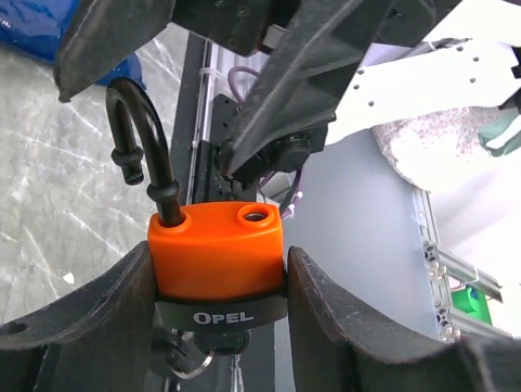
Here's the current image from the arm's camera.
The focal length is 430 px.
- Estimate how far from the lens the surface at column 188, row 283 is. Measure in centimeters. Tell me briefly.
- Approximately 12.9 cm.
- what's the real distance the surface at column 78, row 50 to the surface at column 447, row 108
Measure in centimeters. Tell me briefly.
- The distance is about 40.3 cm.
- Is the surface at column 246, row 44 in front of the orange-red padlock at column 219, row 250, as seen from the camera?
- No
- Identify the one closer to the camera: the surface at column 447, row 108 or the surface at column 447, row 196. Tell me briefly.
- The surface at column 447, row 108 is nearer.
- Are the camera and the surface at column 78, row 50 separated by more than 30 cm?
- No
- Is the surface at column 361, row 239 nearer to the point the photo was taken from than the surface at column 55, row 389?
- No
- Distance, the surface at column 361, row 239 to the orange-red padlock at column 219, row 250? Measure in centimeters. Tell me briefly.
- Somewhere around 57.3 cm.
